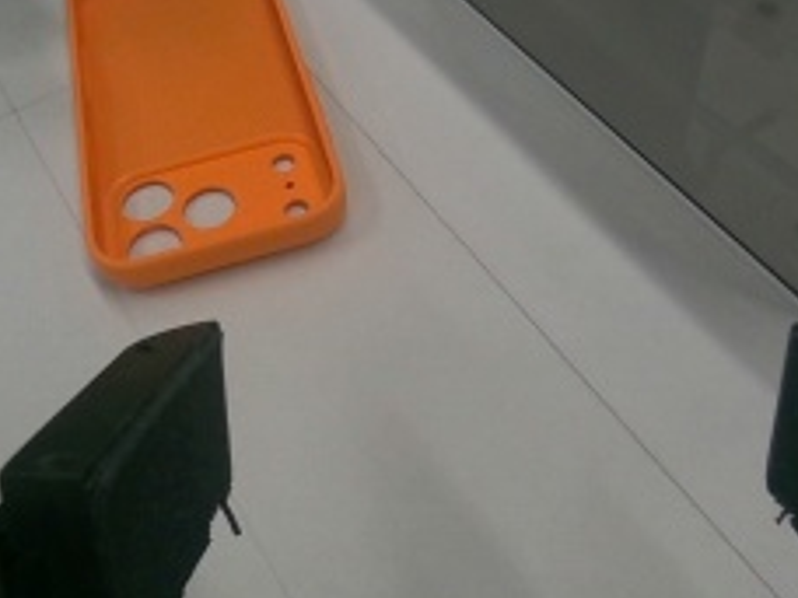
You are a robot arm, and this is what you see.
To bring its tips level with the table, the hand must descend 0.084 m.
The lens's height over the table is 0.185 m.
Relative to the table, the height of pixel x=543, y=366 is 0.000 m.
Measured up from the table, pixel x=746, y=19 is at 0.066 m.
